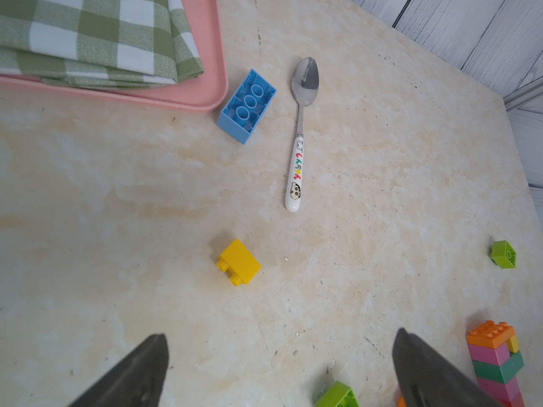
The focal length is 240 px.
Can I get the width of the blue brick at <240, 117>? Roughly is fine. Tell me briefly.
Answer:
The span of the blue brick at <240, 117> from edge to edge is 3 cm.
Work out how far the blue brick at <240, 117> is from the spoon at <306, 78>. Roughly is fine. Tell me briefly.
Answer:
From the blue brick at <240, 117> to the spoon at <306, 78> it is 12 cm.
